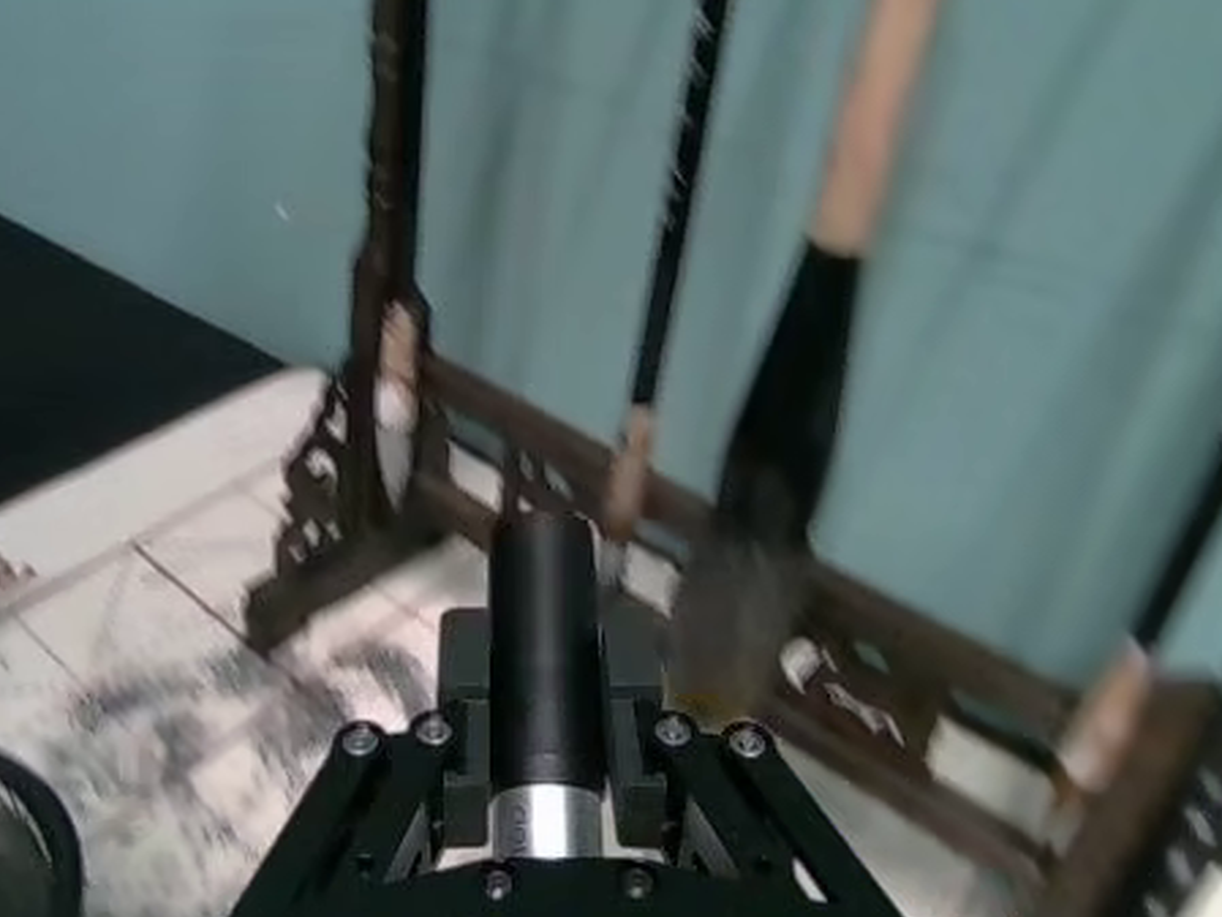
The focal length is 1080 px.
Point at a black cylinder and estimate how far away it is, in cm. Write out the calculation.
Position in the image: (545, 657)
Endpoints: (548, 515), (548, 782)
Size in the image = 782 - 515 = 267 px
True size ~ 3.9 cm
Distance from the camera = focal length * true size / size in the image = 1080 * 3.9 / 267 = 15.8 cm
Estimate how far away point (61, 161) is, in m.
0.598
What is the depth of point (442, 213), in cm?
45.3
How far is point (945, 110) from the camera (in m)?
0.322
